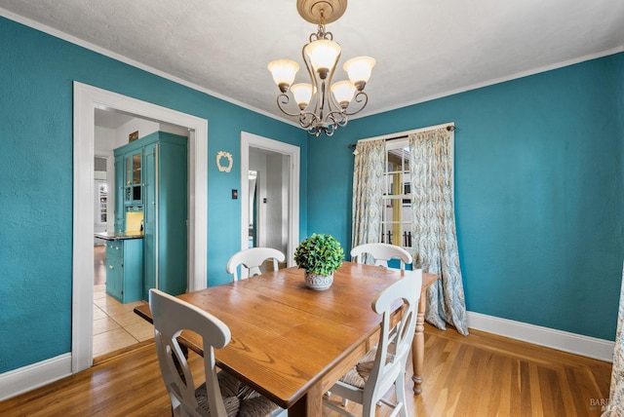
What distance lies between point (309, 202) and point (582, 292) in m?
3.18

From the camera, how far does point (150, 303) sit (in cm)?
95

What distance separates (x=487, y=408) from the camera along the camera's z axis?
1655 mm

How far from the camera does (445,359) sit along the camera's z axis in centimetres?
222

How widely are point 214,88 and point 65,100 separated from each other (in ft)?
4.17

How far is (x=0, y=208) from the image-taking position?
5.74 ft

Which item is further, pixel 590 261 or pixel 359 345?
pixel 590 261

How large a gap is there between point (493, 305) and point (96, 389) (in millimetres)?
3520

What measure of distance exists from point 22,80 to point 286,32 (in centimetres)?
188

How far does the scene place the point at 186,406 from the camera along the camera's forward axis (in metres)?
1.01

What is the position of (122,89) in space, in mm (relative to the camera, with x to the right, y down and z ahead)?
(-1645, -1036, 2248)

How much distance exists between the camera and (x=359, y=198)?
353 cm

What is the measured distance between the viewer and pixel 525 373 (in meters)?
2.02

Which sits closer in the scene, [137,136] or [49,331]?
[49,331]

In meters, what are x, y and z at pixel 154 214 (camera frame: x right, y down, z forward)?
(-2.06, 0.08, 3.39)

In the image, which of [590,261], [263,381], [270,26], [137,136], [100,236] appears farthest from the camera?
[137,136]

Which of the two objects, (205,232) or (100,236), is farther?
(100,236)

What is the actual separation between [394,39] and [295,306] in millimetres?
2056

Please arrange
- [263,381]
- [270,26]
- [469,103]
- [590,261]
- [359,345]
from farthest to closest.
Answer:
[469,103]
[590,261]
[270,26]
[359,345]
[263,381]

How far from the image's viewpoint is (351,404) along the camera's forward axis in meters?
1.69

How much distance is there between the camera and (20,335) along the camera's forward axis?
5.97ft

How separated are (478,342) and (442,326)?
340mm

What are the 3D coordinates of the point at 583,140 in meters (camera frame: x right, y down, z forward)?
(2.37, -0.59, 2.26)
